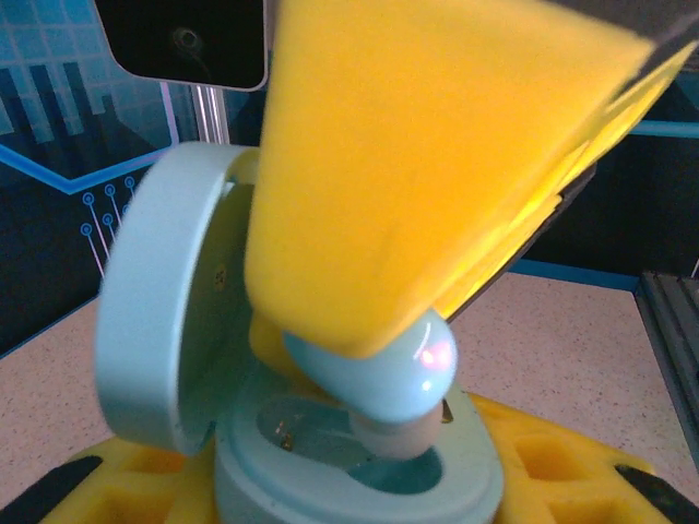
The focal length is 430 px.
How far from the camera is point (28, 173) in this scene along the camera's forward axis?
0.509 meters

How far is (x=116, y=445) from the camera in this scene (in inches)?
2.51

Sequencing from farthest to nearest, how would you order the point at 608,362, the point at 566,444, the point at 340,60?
the point at 608,362 → the point at 566,444 → the point at 340,60

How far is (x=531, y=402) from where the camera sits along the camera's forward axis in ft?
1.367

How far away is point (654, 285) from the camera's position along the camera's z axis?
0.586 metres

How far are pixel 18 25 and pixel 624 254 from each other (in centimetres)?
83.2

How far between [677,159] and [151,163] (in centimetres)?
75.5

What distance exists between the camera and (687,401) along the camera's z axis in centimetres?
41.4

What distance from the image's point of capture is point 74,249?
0.581 m

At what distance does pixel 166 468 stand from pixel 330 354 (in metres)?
0.039

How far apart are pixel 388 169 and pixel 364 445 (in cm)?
3.5

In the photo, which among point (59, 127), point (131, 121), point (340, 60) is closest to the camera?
point (340, 60)

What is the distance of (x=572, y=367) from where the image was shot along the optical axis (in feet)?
1.502

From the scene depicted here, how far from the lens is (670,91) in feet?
1.699

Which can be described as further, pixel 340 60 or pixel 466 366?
pixel 466 366

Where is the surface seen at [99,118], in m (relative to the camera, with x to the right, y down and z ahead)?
(-0.345, -0.198, 0.583)

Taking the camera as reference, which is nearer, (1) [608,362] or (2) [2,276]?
(1) [608,362]

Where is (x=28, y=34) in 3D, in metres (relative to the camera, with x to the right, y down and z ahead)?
(-0.369, -0.261, 0.485)

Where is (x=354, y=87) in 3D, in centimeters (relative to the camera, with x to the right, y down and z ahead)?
(0.0, -1.5, 3.6)

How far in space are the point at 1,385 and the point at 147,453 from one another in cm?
52.8

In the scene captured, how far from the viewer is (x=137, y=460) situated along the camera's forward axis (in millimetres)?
62

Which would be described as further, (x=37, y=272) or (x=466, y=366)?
(x=37, y=272)

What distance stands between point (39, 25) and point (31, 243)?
259 mm
